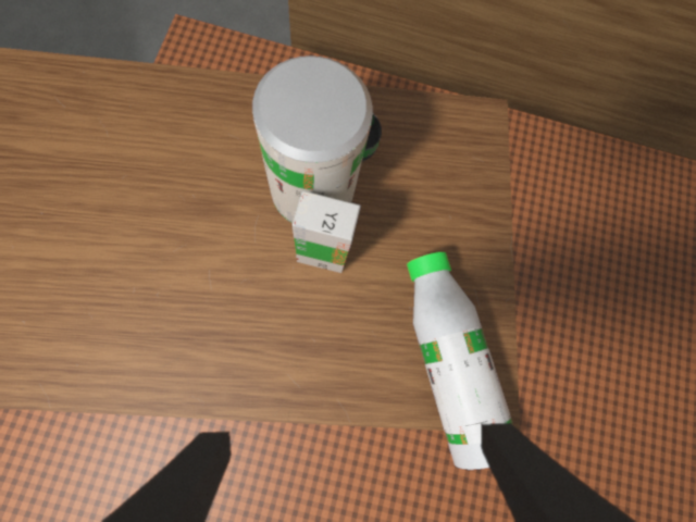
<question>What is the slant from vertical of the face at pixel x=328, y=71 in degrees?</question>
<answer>90 degrees</answer>
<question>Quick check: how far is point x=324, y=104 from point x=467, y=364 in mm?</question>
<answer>185 millimetres</answer>
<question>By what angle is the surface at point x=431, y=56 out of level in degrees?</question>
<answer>90 degrees</answer>
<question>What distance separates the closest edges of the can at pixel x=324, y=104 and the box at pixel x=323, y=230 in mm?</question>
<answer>5 millimetres</answer>
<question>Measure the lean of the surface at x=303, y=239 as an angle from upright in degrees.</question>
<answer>0 degrees</answer>
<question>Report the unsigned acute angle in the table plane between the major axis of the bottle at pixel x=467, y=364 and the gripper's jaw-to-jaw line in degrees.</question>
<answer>77 degrees</answer>
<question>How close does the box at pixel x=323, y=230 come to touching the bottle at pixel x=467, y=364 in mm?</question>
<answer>46 millimetres</answer>
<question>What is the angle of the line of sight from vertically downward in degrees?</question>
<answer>15 degrees</answer>
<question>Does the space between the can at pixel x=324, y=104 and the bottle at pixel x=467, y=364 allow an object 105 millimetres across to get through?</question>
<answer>No</answer>
